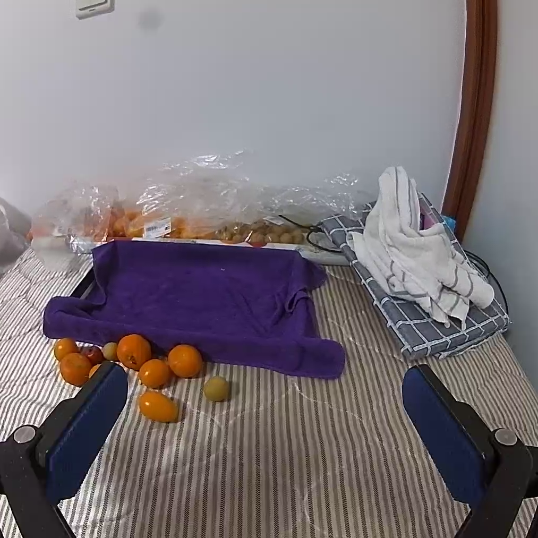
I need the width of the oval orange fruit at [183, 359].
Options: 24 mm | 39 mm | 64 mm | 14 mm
39 mm

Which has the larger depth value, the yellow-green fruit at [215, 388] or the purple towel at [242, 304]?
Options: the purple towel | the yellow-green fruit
the purple towel

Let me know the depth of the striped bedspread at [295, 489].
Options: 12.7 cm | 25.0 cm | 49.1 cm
25.0 cm

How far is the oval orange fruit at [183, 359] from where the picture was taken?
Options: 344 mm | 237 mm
344 mm

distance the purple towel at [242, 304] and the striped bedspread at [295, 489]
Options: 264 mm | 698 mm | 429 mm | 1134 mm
264 mm

